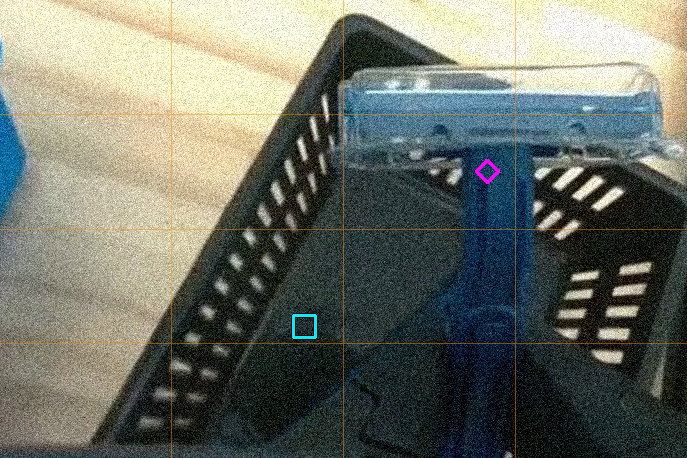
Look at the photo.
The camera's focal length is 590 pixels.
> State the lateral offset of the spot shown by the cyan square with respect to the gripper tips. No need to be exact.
left: 5 centimeters
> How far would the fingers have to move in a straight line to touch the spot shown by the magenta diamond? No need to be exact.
approximately 4 centimeters
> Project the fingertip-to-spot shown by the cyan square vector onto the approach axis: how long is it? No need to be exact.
approximately 7 centimeters
